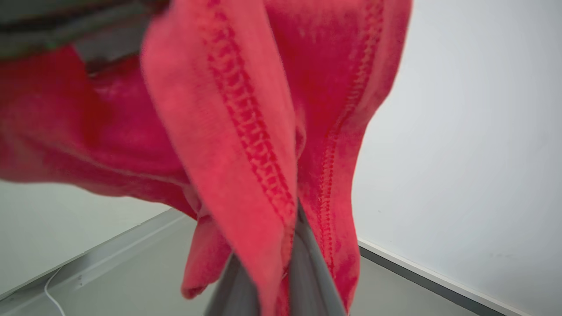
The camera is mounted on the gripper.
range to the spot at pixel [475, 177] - 18 inches
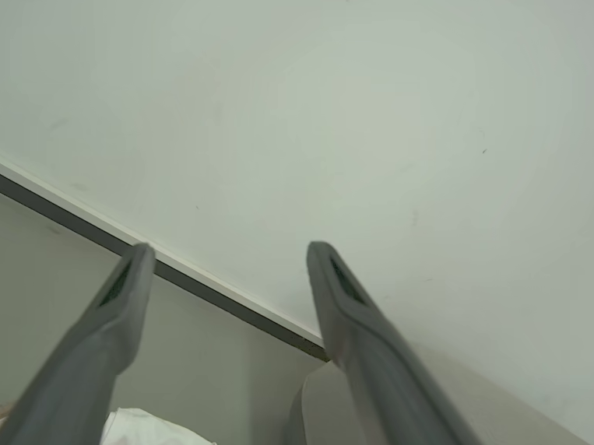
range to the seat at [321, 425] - 25 inches
